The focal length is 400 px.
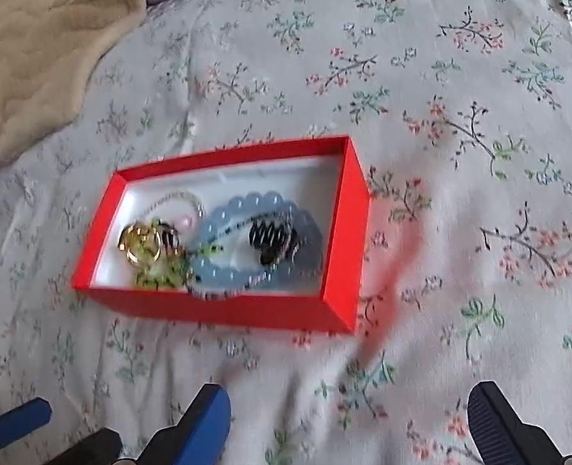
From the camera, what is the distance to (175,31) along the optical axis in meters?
0.411

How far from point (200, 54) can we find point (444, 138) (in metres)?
0.263

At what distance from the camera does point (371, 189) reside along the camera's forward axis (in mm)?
250

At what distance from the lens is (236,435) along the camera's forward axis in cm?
19.9

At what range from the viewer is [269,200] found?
0.222 m

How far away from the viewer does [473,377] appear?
0.533 feet

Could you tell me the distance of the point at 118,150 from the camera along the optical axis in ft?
1.314

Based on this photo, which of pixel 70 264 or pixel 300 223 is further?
pixel 70 264

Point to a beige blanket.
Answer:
(28,8)

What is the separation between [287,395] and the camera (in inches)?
7.85

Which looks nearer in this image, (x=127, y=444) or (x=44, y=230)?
(x=127, y=444)

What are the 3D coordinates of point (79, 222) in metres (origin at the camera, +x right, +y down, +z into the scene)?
(-0.210, -0.016, 0.361)

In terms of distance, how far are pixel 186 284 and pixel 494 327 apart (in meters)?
0.165

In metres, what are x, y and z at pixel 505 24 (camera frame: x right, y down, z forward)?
(0.172, -0.184, 0.262)

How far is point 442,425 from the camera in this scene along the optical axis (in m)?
0.156

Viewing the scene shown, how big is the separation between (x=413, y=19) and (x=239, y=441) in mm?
347

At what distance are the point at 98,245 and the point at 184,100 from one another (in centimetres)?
18.3

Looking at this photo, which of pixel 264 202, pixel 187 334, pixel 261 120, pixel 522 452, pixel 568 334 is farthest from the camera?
pixel 261 120
